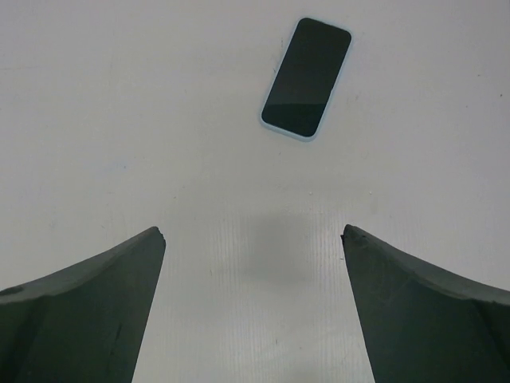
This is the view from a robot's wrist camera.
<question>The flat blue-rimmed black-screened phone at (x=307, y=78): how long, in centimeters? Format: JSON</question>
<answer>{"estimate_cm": 14.4}</answer>
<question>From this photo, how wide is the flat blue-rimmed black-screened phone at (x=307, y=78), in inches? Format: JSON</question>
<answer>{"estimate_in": 2.7}</answer>
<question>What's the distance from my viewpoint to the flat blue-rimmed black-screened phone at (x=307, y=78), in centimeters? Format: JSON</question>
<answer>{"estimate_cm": 37.5}</answer>
